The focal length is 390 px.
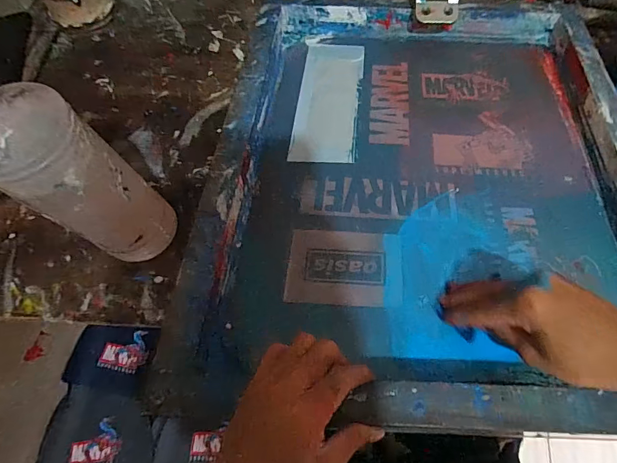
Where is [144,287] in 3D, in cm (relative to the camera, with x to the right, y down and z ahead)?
(-18.1, 6.3, 46.6)

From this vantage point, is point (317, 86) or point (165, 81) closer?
point (317, 86)

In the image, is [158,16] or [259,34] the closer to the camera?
[259,34]

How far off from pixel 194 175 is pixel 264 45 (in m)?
0.192

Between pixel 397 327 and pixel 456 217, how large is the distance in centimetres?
13.9

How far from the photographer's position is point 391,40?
563mm

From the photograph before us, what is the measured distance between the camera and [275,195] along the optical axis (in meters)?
0.432

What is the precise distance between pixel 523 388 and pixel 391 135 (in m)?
0.308

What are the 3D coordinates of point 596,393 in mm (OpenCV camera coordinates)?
(215, 121, 265)

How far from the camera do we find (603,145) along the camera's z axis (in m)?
0.399

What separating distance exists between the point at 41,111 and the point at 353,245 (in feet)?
0.897

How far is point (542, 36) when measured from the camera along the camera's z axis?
52.6cm

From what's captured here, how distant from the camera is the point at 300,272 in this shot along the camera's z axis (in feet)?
1.251

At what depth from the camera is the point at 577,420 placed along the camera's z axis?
265 mm

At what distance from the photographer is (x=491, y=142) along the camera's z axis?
0.444 metres

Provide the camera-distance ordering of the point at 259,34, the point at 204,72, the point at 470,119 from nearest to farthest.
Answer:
1. the point at 470,119
2. the point at 259,34
3. the point at 204,72

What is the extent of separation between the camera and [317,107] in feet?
1.640

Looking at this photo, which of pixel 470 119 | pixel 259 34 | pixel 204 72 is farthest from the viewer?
pixel 204 72

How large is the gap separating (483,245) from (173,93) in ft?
1.547

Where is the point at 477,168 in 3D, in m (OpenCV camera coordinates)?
(0.199, -0.073, 0.427)

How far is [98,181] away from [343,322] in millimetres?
244

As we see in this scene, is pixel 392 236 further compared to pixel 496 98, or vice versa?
pixel 496 98

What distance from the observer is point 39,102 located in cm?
30.9
